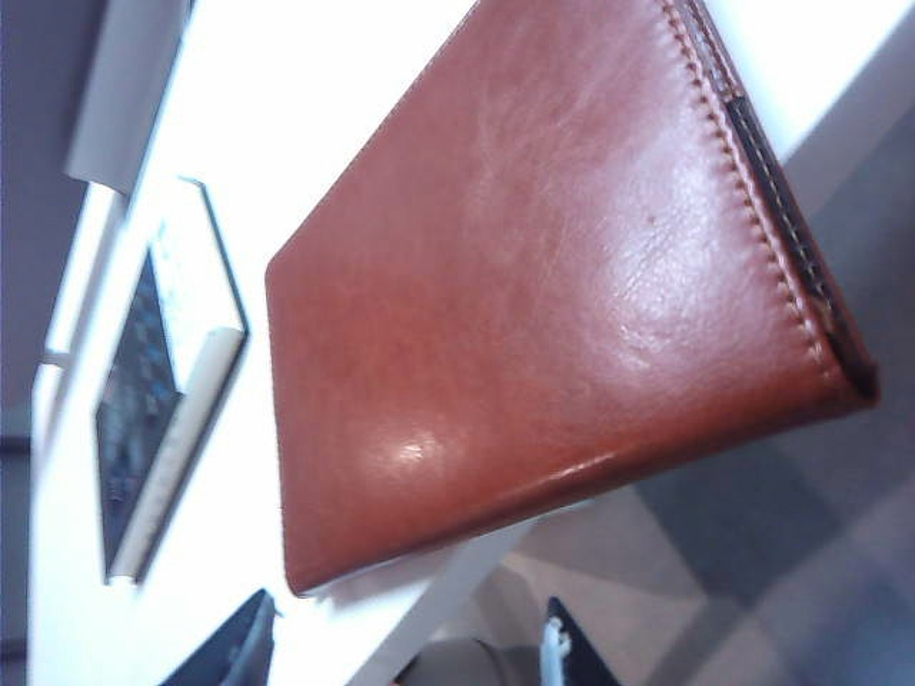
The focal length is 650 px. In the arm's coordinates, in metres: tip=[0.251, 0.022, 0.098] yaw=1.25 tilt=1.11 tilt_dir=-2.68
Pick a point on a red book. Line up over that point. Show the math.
Red book: pixel (572, 273)
Where the gripper would land: (662, 559)
Offset right in the picture ≈ -0.023 m
Offset up in the picture ≈ 0.062 m
Picture right, in the arm's axes = (cos(yaw), sin(yaw)) = (cos(1.25), sin(1.25)) = (0.315, 0.949)
Picture up, in the arm's axes = (-sin(yaw), cos(yaw)) = (-0.949, 0.315)
Move = offset right × picture right + offset up × picture up = -0.023 × (0.315, 0.949) + 0.062 × (-0.949, 0.315) = (-0.066, -0.002) m
Target = tip + move = (0.251, 0.022) + (-0.066, -0.002) = (0.185, 0.020) m
Length of the move = √((-0.066)² + (-0.002)²) = 0.066 m
Lined up before moving (within 0.02 m)? 0.066 ≥ 0.02, so no
